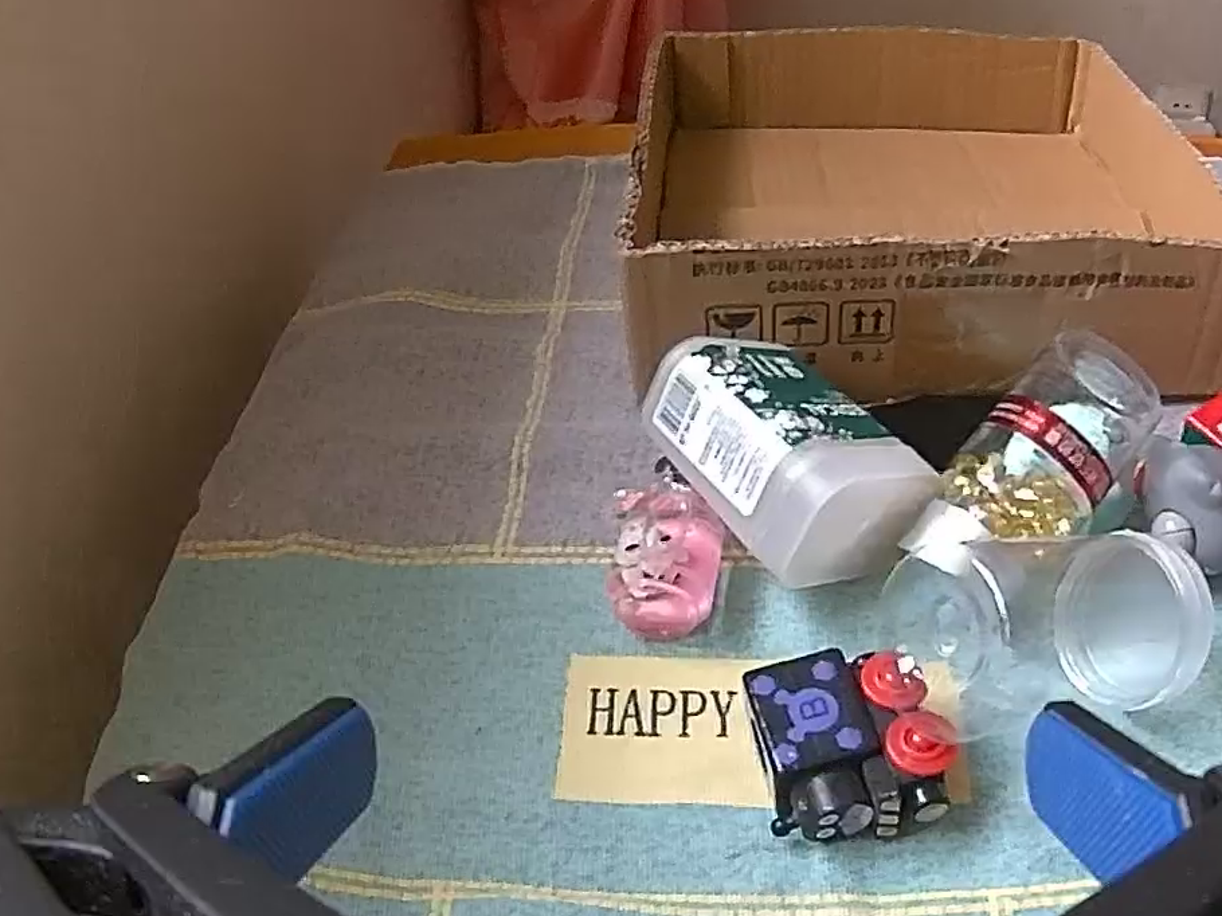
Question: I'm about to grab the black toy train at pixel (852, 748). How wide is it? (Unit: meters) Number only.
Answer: 0.051

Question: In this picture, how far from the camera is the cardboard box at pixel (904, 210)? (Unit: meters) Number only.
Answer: 0.478

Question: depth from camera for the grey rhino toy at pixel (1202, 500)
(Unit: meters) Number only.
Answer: 0.293

